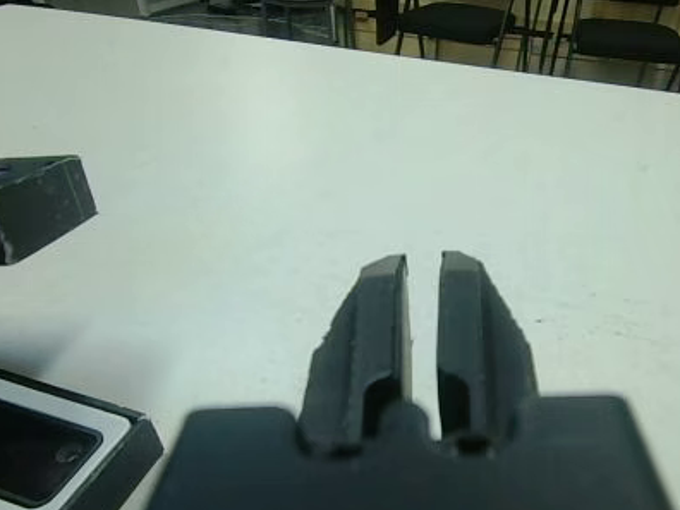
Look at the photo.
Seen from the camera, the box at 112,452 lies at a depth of 0.174 meters.
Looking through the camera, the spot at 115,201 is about 0.357 meters away.
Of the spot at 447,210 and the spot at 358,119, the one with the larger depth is the spot at 358,119.
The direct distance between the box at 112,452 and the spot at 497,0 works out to 2.741 meters.
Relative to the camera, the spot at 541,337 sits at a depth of 0.231 meters.
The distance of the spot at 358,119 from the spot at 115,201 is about 0.208 meters.
